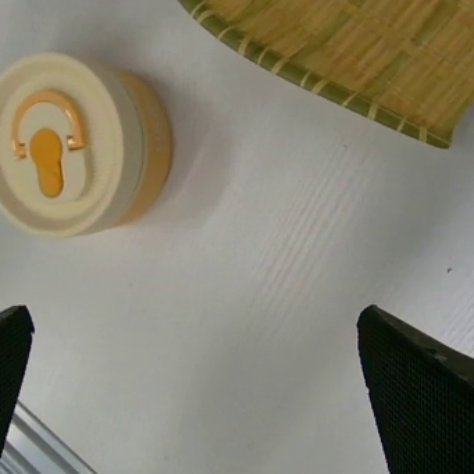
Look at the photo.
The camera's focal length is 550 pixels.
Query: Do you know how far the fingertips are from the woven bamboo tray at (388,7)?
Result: Around 0.232 m to the woven bamboo tray at (388,7).
